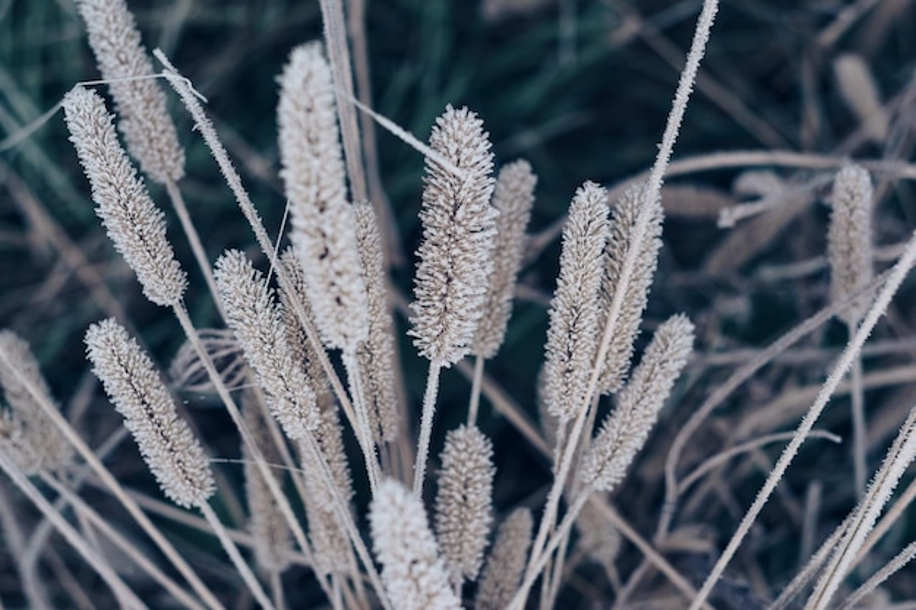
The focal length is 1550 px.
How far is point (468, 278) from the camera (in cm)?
28.0
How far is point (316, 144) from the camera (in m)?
0.25
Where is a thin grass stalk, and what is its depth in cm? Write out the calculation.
Position in the image: (252, 221)
Opposite edges: (161, 51), (354, 429)
Apparent size = sqrt((354 - 161)**2 + (429 - 51)**2) = 424 px
True size ~ 8.0 cm
Depth = focal length * true size / apparent size = 1550 * 8.0 / 424 = 29.2 cm
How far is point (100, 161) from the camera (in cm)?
28.4
